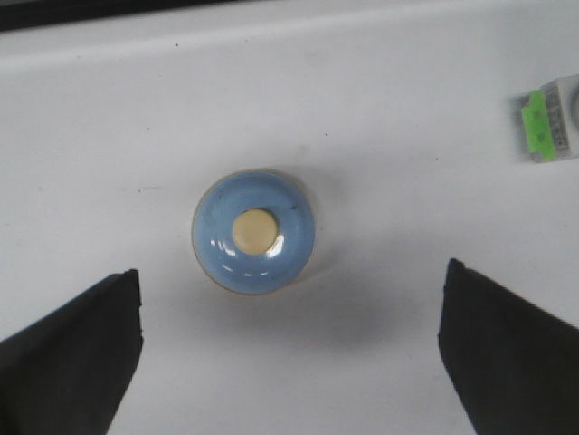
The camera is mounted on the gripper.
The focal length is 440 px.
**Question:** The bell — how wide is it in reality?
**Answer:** 0.058 m.

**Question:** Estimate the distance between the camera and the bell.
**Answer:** 0.198 m.

